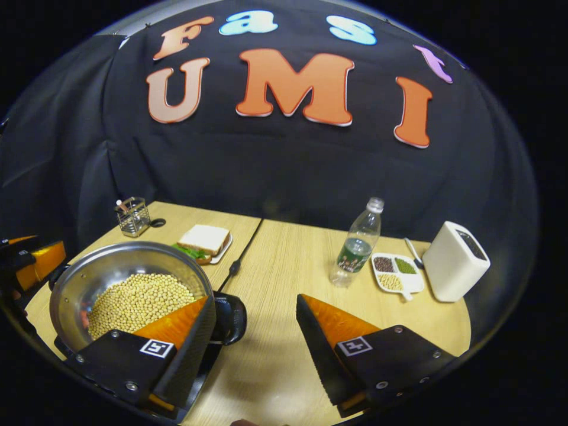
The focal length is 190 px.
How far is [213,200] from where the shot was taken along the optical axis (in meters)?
0.595

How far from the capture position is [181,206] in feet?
1.869

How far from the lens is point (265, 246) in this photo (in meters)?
0.434

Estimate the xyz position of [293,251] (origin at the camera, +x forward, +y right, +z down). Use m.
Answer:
(0.430, 0.024, 0.101)

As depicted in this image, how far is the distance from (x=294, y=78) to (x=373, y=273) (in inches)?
21.95

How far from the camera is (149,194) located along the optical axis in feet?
1.959

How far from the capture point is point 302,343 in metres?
0.216

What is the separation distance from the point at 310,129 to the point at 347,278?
40.0 centimetres

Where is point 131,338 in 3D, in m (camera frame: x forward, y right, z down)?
(0.048, -0.070, 0.070)

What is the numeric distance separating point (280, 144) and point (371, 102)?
28.9 cm

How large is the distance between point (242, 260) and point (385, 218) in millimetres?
455

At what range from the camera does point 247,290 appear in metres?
0.301

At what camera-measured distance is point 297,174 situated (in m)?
0.521

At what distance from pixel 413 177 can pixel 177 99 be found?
0.741m

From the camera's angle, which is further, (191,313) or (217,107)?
(217,107)

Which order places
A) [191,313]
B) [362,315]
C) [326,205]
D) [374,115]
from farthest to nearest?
[326,205] → [374,115] → [362,315] → [191,313]

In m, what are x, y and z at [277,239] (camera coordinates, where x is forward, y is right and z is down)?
(0.468, -0.015, 0.076)

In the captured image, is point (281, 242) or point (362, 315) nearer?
point (362, 315)

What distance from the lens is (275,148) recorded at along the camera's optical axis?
1.602 feet

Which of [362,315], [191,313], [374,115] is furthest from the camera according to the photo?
[374,115]

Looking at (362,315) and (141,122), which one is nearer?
(362,315)

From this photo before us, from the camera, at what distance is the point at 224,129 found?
46.7 cm

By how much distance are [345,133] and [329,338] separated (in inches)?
19.25
